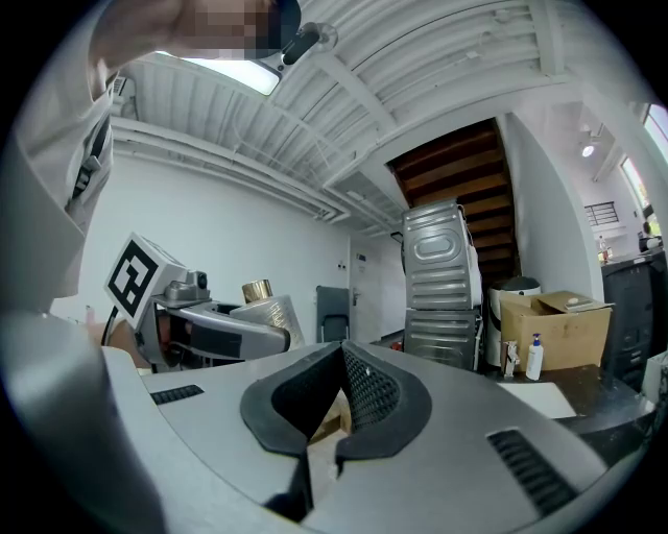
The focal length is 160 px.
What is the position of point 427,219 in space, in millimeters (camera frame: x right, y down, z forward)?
(699, -349, 1118)

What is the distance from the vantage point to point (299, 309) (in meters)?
2.044

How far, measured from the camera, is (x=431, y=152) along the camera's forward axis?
51.46 inches

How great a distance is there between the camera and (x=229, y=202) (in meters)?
1.613

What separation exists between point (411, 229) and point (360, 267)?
1967mm

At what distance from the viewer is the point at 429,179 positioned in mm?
1538

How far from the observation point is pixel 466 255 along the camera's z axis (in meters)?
0.882

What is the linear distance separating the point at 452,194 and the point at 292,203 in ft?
6.859

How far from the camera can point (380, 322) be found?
333.3cm

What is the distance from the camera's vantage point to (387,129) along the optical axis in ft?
3.875

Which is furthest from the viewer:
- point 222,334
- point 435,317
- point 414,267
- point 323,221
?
point 323,221

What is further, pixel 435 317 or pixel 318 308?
pixel 318 308

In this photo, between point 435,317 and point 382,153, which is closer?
point 435,317

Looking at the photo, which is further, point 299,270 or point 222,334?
point 299,270

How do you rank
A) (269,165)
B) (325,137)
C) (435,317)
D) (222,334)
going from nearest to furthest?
1. (222,334)
2. (435,317)
3. (325,137)
4. (269,165)

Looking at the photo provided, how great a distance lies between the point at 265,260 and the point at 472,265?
206.9cm

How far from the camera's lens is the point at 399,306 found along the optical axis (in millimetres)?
4010

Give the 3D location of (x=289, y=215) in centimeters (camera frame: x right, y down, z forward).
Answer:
(-71.3, -71.2, 219.1)

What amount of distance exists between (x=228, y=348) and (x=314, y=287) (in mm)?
2228

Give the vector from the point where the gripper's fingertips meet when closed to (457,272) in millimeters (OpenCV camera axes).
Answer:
(804, 6, 799)

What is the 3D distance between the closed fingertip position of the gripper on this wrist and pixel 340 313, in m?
2.323

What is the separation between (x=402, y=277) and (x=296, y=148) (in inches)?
158.86

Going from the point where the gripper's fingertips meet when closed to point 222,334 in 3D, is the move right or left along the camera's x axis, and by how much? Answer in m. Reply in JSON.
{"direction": "left", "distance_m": 0.084}

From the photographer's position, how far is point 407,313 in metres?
1.109

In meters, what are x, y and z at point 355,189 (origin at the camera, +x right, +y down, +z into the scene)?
(0.264, -1.165, 2.310)

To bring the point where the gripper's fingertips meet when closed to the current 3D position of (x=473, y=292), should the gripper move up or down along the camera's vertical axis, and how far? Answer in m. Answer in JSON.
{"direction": "down", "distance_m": 0.132}

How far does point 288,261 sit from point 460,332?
1982mm
